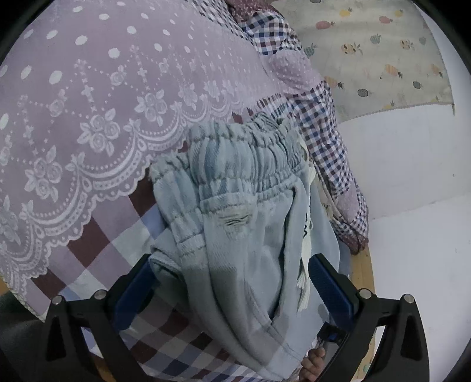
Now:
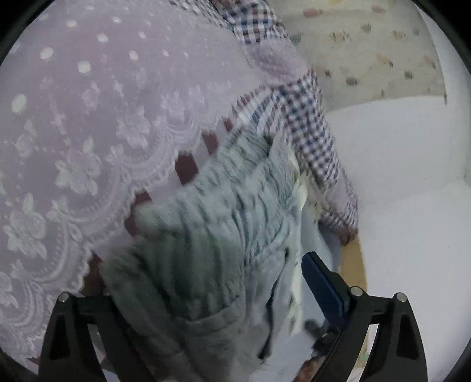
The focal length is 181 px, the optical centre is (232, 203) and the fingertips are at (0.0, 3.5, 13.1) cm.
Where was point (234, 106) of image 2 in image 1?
[250, 106]
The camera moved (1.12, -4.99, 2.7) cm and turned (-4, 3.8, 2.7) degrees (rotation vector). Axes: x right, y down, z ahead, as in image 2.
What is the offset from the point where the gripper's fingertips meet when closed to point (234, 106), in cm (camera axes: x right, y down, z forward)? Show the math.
In image 1: (250, 106)
Lens distortion: too large to triangulate
Depth by eye ≈ 28.3 cm
Right of the camera ≈ 0.3 cm
Down from the camera ≈ -17.0 cm
Offset = (right, down, depth) - fingertips = (0.3, -17.0, 28.3) - (0.0, 3.5, 13.1) = (0.3, -20.5, 15.2) cm
Is that point where the fingertips would close? no
